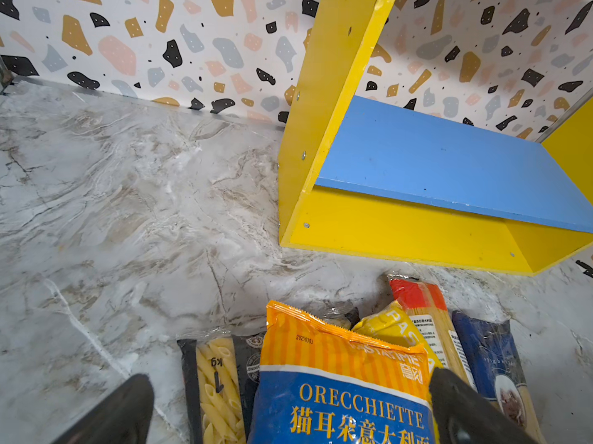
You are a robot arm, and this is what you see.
Need depth of point <34, 276> from the camera. Use inches. Digits only. 12.3
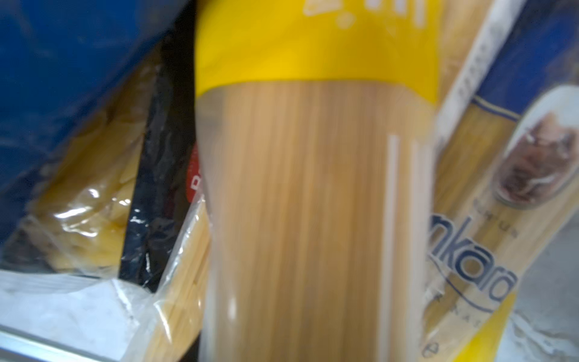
Need depth of point <485, 184> from the camera. Use inches. Digits only. 3.6
